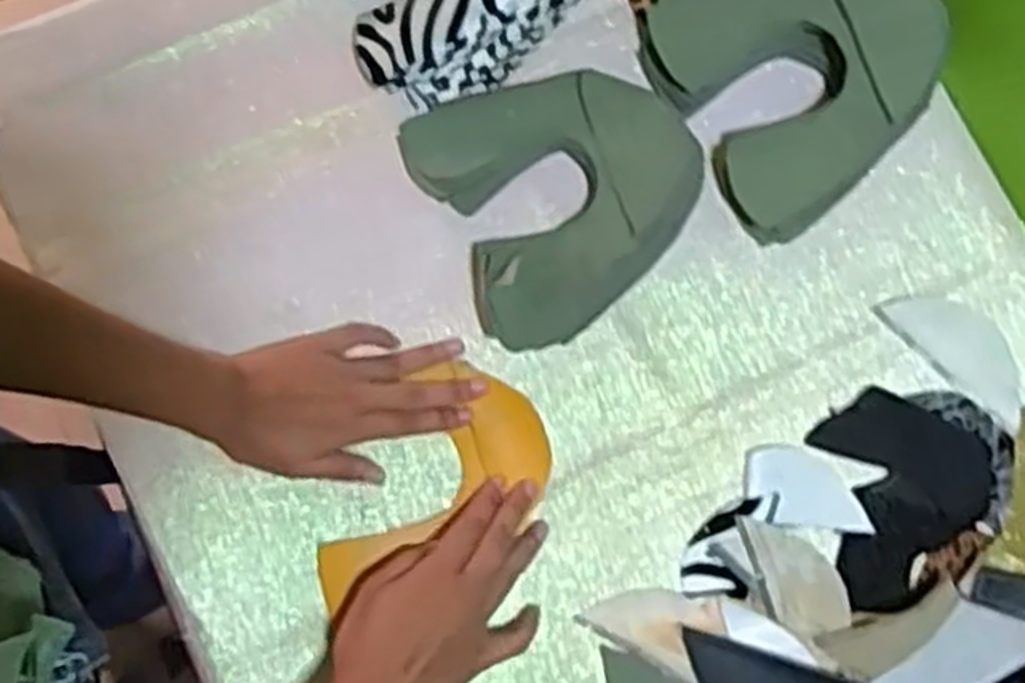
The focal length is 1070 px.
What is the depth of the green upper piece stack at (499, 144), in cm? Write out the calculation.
Endpoints: (470, 263), (703, 152)
Real span: about 16.7 cm
Apparent span = sqrt((703 - 470)^2 + (263 - 152)^2) = 258 px
Distance = focal length * real span / apparent span = 1070 * 16.7 / 258 = 69.3 cm
